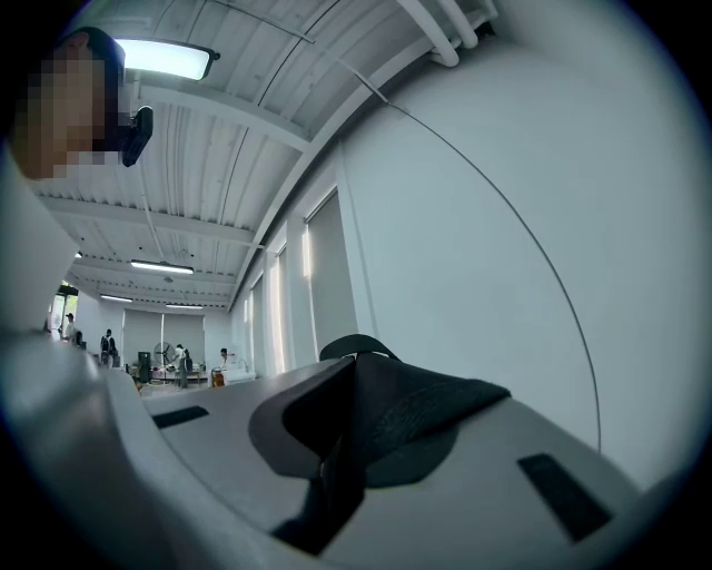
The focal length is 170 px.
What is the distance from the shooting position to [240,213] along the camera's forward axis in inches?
78.30

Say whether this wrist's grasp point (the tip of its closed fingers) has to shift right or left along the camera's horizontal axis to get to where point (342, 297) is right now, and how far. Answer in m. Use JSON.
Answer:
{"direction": "left", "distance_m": 0.105}

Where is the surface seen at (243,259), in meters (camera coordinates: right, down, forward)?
(-2.395, -0.361, 3.126)

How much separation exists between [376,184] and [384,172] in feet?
0.270

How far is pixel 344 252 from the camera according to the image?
1.305m

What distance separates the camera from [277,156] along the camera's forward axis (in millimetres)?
1376

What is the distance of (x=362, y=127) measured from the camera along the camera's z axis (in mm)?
1050

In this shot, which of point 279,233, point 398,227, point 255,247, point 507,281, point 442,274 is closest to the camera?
point 507,281

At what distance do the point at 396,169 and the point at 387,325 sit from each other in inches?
30.82

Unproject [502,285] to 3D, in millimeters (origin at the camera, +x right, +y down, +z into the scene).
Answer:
(452, 26, 424)

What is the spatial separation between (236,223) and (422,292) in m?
2.705

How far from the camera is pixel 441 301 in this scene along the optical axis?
1.865ft

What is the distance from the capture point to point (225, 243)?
248.7 cm

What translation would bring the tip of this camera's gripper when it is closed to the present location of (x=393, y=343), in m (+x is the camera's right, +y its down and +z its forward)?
(0.165, 0.235, 0.583)

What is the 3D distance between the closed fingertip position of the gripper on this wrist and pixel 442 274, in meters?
0.573

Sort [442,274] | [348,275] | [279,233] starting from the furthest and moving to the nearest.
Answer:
[279,233] → [348,275] → [442,274]

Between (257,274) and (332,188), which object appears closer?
(332,188)

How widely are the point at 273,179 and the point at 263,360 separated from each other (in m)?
2.962

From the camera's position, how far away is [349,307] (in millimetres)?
1190

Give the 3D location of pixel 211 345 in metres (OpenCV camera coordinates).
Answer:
(-4.200, 1.991, 3.756)

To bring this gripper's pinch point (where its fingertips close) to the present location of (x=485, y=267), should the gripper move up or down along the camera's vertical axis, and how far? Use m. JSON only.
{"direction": "up", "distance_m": 0.083}

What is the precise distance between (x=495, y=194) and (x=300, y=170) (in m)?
1.567

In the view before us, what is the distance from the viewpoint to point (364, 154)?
3.229 ft

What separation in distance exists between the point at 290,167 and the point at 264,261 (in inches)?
61.61

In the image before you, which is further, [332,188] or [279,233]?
[279,233]

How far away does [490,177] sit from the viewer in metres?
0.457
